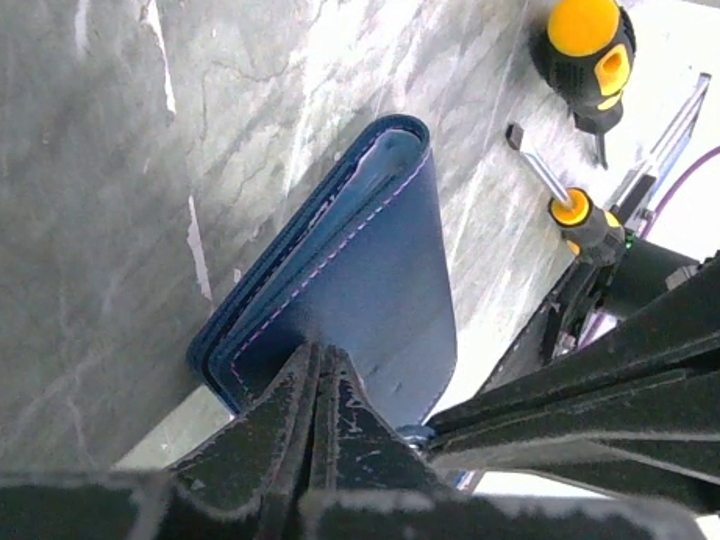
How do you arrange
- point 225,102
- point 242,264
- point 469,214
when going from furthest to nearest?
point 469,214 → point 242,264 → point 225,102

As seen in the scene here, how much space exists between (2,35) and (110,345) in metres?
0.055

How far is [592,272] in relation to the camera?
467mm

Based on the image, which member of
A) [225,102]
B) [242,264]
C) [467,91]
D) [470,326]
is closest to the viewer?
[225,102]

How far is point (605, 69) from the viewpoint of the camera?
0.710 ft

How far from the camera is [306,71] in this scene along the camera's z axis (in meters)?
0.132

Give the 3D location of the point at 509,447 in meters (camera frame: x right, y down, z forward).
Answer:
(0.035, 0.041, 0.156)

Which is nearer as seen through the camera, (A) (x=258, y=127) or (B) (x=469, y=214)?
(A) (x=258, y=127)

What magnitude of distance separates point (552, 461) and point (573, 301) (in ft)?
1.008

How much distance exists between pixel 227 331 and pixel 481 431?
0.066 metres

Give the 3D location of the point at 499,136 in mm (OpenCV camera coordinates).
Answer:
(48, -46, 235)

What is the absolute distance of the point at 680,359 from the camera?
143mm

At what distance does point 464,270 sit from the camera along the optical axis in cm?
26.3

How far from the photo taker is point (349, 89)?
14.7 centimetres

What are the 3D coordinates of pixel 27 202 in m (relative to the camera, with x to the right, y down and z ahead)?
(-0.046, -0.009, 0.091)

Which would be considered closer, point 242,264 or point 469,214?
point 242,264

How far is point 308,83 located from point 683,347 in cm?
9.5

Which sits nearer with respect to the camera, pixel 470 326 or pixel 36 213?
pixel 36 213

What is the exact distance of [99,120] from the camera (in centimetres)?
9.6

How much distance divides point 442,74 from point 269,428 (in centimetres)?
11.9

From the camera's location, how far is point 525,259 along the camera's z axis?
13.19 inches

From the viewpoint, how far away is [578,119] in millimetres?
288
